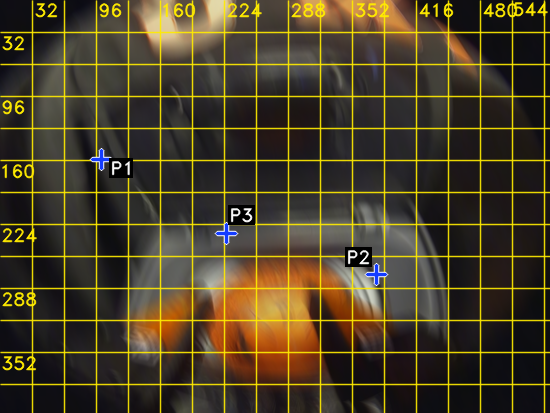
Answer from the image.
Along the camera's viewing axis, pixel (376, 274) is 24.3 cm out.
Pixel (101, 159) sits 49.2 cm from the camera.
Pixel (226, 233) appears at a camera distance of 25.3 cm.
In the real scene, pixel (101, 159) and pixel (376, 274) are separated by 83.0 cm, point to point.
